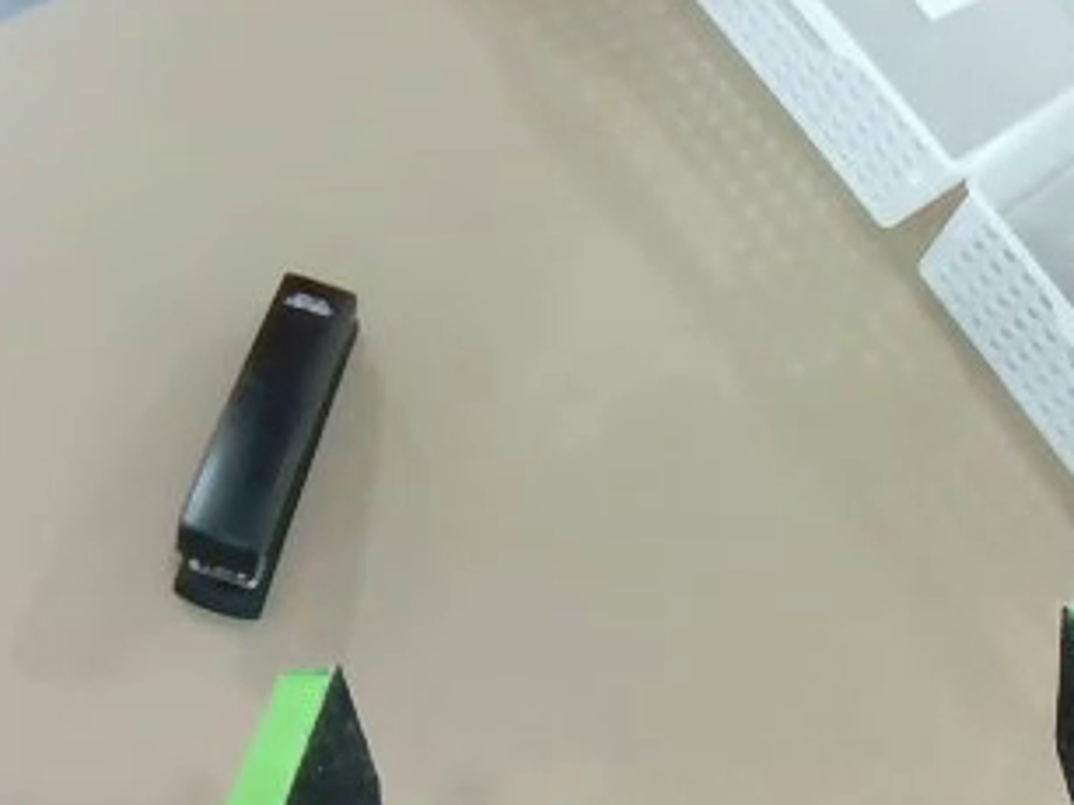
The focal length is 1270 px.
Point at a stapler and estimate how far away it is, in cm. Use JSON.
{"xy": [267, 449], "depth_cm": 40.1}
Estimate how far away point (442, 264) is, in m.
0.501
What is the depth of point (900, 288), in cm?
54.7
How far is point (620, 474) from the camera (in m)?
0.483
